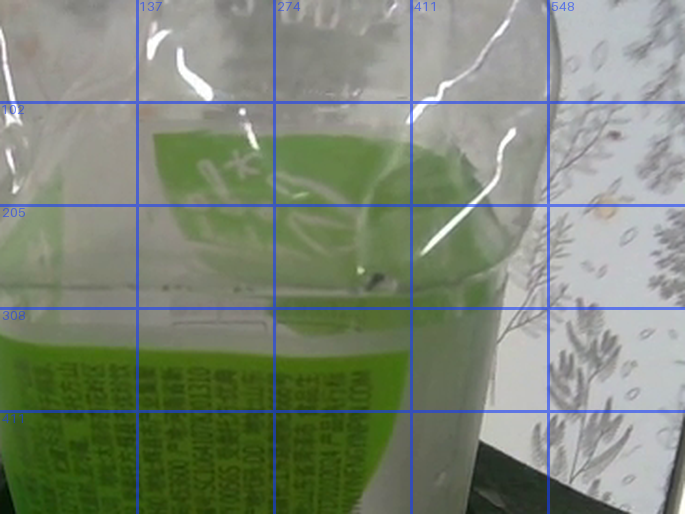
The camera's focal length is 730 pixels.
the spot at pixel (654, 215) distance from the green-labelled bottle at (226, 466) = 11.4 in
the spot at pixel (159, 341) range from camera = 2.4 in
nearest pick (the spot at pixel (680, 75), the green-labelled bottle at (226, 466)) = the green-labelled bottle at (226, 466)
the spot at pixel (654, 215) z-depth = 12.5 in
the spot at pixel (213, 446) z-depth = 2.5 in
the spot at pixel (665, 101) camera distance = 12.7 in
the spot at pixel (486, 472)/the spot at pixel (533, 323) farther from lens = the spot at pixel (533, 323)
